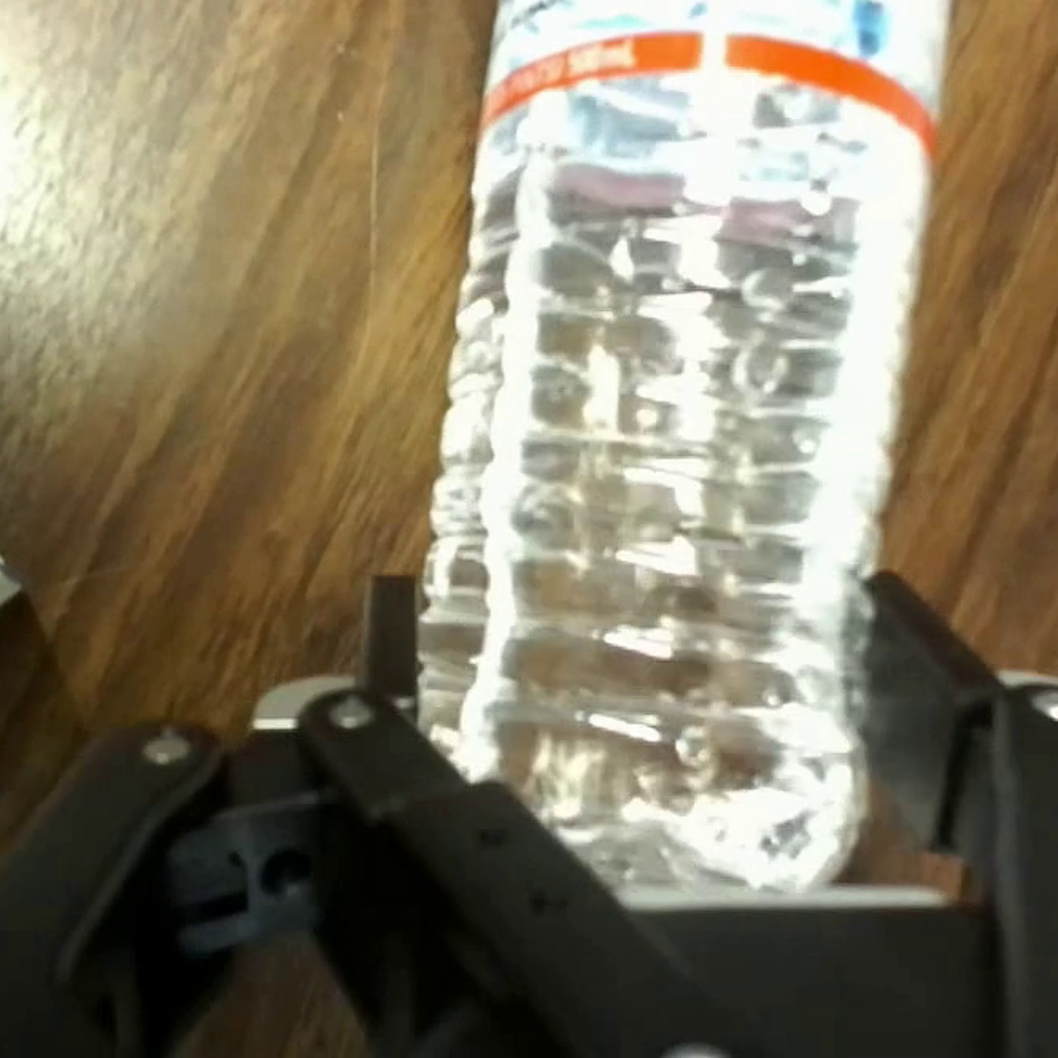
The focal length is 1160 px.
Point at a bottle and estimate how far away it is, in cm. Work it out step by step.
Pixel: (701, 186)
Opposite edges: (452, 368), (894, 415)
Span in the image = √((894 - 452)² + (415 - 368)²) = 444 px
Physical span ≈ 5.6 cm
Depth = focal length · physical span / span in the image = 1160 · 5.6 / 444 = 14.6 cm
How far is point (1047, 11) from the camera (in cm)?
22.3
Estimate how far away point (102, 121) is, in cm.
18.0
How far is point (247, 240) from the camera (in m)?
0.18
